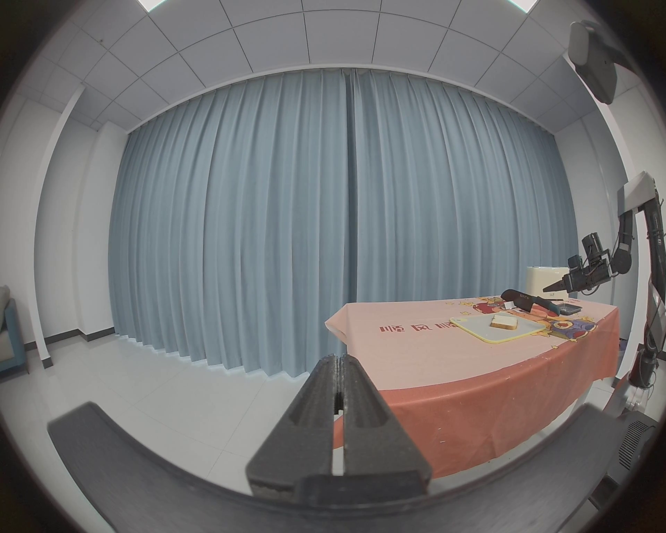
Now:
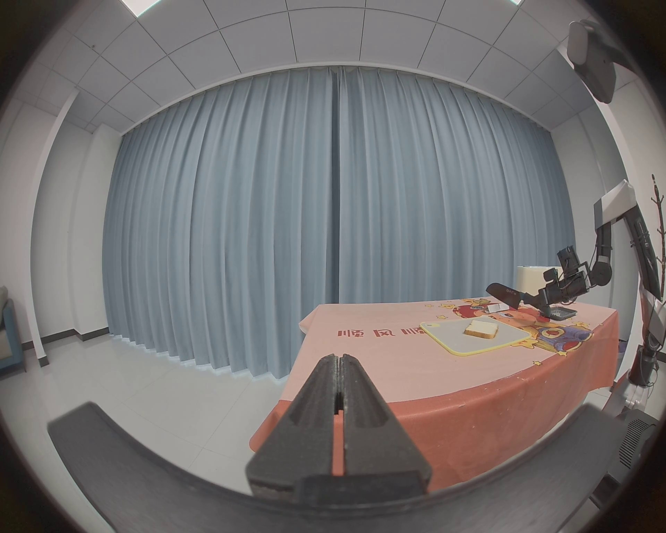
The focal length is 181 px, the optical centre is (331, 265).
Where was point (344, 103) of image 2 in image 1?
[358, 106]
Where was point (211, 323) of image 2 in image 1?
[225, 323]
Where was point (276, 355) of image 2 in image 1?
[292, 354]
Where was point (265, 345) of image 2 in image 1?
[280, 344]
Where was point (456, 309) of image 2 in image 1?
[475, 306]
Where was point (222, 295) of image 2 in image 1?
[236, 294]
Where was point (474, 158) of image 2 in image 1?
[483, 162]
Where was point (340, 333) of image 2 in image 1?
[383, 329]
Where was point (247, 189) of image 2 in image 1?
[263, 188]
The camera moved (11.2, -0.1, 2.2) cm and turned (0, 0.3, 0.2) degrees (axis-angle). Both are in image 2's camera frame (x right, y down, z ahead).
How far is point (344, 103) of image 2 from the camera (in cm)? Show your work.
Same point in image 1: (358, 106)
Lens distortion: too large to triangulate
Estimated depth ≈ 119.6 cm
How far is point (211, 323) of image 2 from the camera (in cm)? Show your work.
Same point in image 1: (225, 323)
Lens distortion: too large to triangulate
Estimated depth ≈ 126.1 cm
